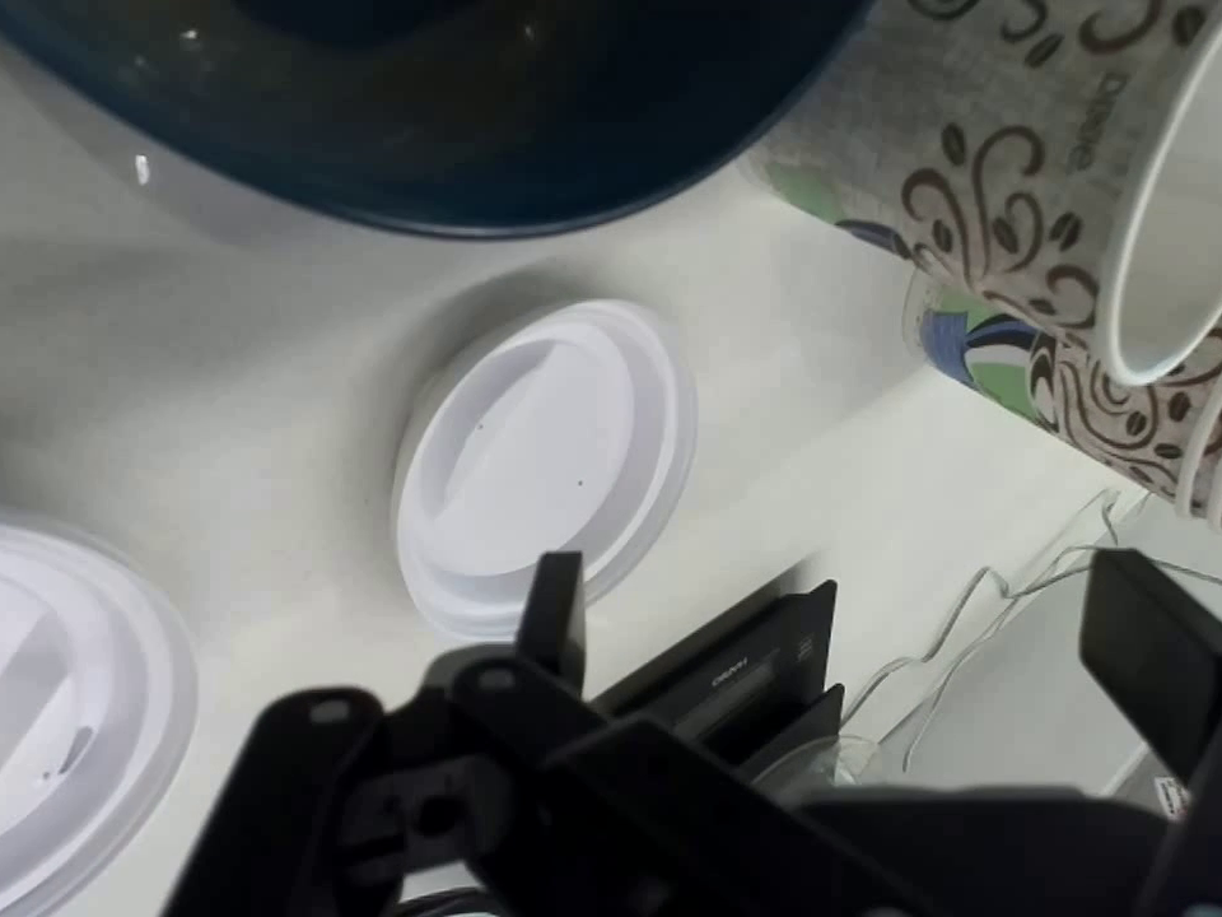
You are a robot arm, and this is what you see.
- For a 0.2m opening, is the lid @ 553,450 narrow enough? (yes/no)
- Yes.
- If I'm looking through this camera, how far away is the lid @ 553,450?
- 10.0in.
